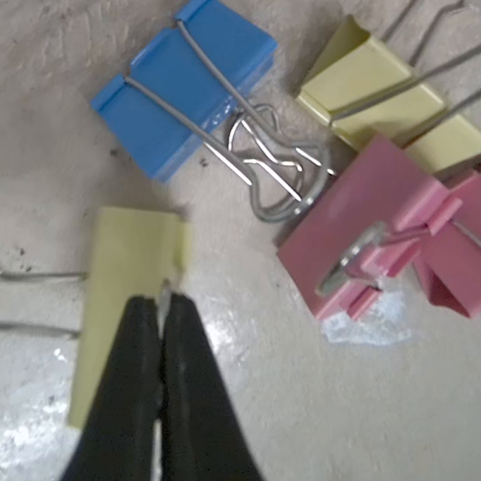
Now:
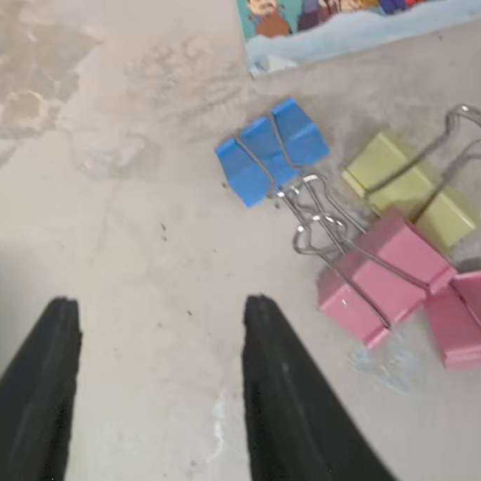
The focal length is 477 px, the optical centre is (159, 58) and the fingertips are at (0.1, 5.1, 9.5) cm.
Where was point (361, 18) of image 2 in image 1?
out of view
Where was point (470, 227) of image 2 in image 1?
out of view
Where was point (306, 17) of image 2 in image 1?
out of view
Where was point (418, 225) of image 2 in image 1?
[408, 150]
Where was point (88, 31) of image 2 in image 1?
out of view
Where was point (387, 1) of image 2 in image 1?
out of view
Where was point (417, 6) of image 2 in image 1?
out of view
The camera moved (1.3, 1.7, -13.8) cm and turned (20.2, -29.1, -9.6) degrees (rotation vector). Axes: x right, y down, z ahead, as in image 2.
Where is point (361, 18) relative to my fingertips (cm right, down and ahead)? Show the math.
Match in image 1: out of view, so can't triangulate
Estimated depth ≈ 26.4 cm
Right of the camera ≈ 11.2 cm
Down from the camera ≈ -2.0 cm
From the fingertips = (right, down, depth) - fingertips = (11.2, -2.0, 26.4) - (0.1, 5.1, 9.5) = (11.1, -7.1, 16.9) cm
Between the fingers? no
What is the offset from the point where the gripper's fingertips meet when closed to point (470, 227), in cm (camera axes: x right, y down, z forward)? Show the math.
Match in image 1: out of view, so can't triangulate
Estimated depth ≈ 20.0 cm
Right of the camera ≈ 13.1 cm
Down from the camera ≈ 6.6 cm
From the fingertips = (right, down, depth) - fingertips = (13.1, 6.6, 20.0) - (0.1, 5.1, 9.5) = (13.0, 1.5, 10.5) cm
Between the fingers? no
